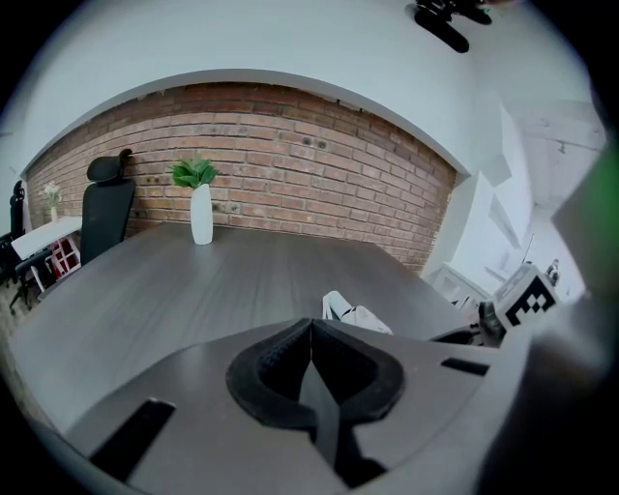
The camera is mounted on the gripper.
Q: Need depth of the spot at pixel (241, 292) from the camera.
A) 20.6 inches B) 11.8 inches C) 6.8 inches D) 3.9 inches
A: B) 11.8 inches
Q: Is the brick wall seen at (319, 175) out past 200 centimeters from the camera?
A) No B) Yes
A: A) No
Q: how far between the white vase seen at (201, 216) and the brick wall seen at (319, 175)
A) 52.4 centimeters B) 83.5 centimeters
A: A) 52.4 centimeters
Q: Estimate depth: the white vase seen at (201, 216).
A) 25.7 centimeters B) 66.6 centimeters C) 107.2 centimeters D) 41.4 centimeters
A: D) 41.4 centimeters
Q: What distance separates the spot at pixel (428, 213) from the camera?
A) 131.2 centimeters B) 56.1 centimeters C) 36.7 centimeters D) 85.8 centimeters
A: D) 85.8 centimeters
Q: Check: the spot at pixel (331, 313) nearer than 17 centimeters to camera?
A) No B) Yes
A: A) No
